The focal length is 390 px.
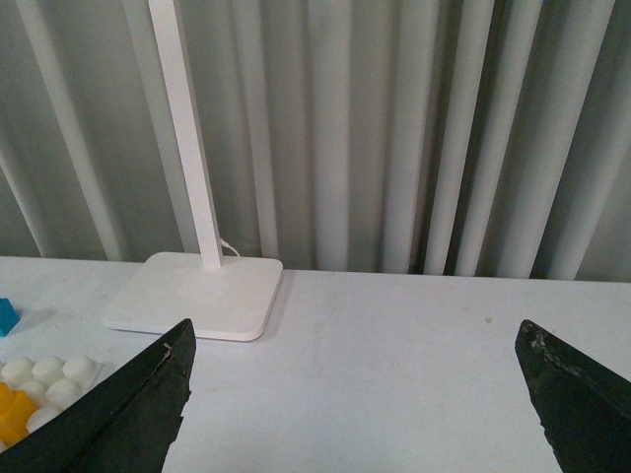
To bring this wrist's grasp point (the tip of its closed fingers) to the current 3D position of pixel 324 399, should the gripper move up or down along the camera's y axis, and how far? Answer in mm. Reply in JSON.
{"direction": "down", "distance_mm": 137}

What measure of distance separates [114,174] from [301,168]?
304 millimetres

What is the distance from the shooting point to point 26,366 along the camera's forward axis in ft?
1.338

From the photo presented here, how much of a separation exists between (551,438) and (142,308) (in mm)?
495

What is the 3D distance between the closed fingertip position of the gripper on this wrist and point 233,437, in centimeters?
31.8

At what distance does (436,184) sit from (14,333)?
58.5cm

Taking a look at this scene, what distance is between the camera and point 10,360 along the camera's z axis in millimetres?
451

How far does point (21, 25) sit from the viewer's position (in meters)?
0.512

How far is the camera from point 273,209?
0.598 metres

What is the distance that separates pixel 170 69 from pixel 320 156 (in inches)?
8.56

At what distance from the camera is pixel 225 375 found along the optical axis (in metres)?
0.424

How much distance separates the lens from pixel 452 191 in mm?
527

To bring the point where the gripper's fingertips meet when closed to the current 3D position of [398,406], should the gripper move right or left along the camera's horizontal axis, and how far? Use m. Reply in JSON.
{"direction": "right", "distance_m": 0.074}

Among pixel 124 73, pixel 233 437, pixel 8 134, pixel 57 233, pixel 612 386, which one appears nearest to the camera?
pixel 612 386

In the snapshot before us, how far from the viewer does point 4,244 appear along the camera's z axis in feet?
2.230

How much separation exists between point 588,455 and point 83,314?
570 mm

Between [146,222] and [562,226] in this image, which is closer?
[562,226]

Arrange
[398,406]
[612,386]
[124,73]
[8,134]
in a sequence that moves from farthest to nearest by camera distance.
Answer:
[8,134] → [124,73] → [398,406] → [612,386]

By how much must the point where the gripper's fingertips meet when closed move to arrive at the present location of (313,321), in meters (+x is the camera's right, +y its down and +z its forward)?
(-0.011, 0.079, 0.394)

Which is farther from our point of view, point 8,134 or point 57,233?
point 57,233

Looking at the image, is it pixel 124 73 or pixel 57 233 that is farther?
pixel 57 233

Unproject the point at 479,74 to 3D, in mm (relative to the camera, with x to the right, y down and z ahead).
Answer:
(188, -192, 448)

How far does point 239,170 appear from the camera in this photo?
59.6cm

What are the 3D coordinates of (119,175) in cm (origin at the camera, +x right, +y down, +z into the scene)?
(-31.5, -10.5, 62.7)

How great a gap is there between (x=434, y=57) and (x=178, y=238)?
18.89 inches

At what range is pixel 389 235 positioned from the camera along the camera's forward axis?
1.963ft

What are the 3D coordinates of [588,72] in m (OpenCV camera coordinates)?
(0.295, -0.183, 0.421)
